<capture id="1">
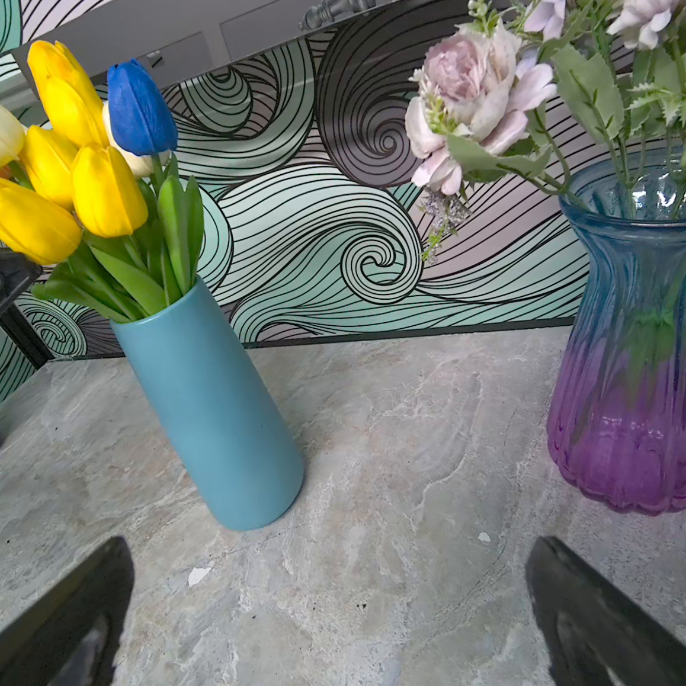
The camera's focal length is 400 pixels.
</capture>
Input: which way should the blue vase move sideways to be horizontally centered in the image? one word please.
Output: Right
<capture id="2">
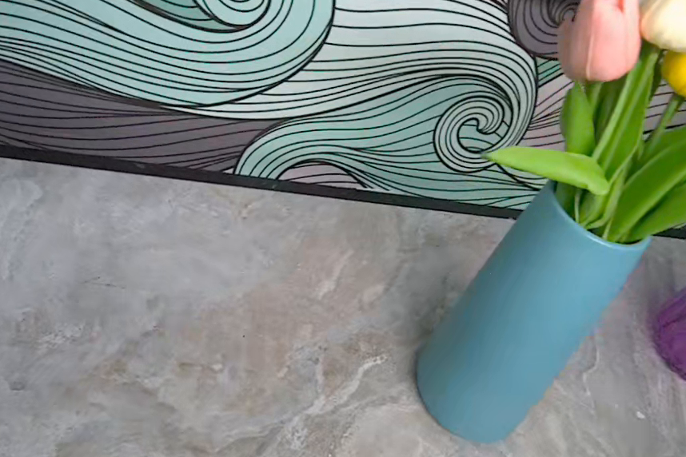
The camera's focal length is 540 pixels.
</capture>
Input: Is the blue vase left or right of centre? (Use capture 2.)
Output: Right
